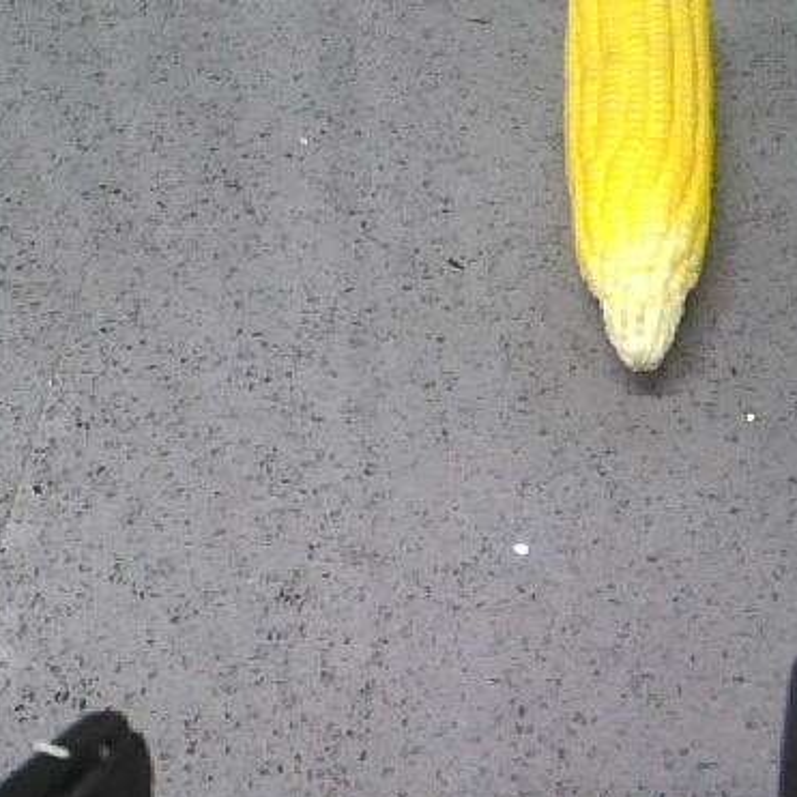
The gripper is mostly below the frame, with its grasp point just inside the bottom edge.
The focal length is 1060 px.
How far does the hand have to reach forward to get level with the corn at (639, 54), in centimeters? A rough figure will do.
around 28 centimeters
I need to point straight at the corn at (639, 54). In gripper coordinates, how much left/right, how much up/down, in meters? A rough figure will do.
right 0.06 meters, up 0.08 meters
